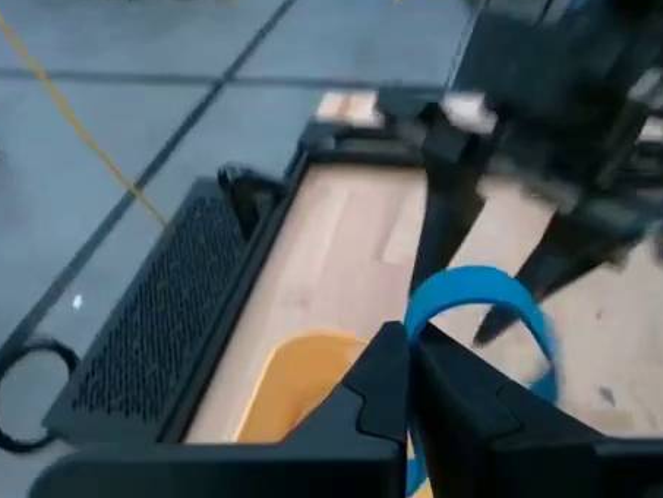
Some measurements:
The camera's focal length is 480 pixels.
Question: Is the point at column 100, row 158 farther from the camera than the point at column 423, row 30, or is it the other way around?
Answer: Farther: the point at column 423, row 30

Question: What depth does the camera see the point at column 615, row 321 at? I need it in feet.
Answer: Somewhere near 1.3 feet.

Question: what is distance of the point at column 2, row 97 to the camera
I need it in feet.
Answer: The point at column 2, row 97 sits about 9.2 feet away.

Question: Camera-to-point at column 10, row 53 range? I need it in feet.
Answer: Depth: 10.5 feet.

